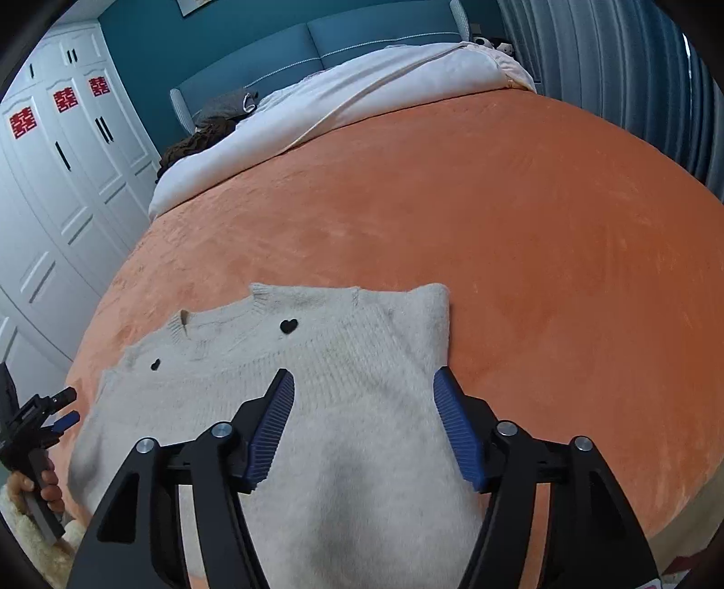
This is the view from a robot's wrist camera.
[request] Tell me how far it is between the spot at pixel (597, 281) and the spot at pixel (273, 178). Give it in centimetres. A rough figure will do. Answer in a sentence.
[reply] The spot at pixel (273, 178) lies at a distance from the spot at pixel (597, 281) of about 71 cm.
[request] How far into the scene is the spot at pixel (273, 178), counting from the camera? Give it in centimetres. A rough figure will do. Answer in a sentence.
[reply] The spot at pixel (273, 178) has a depth from the camera of 64 cm.
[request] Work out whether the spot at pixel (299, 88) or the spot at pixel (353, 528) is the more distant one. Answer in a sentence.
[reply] In this photo, of the spot at pixel (299, 88) and the spot at pixel (353, 528), the more distant one is the spot at pixel (299, 88).
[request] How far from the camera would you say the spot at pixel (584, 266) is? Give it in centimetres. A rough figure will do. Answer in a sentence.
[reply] The camera sees the spot at pixel (584, 266) at a depth of 23 cm.
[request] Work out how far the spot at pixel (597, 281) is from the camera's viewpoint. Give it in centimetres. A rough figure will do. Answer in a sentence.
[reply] Measured from the camera, the spot at pixel (597, 281) is 21 cm away.
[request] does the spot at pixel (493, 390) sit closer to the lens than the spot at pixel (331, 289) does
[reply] Yes
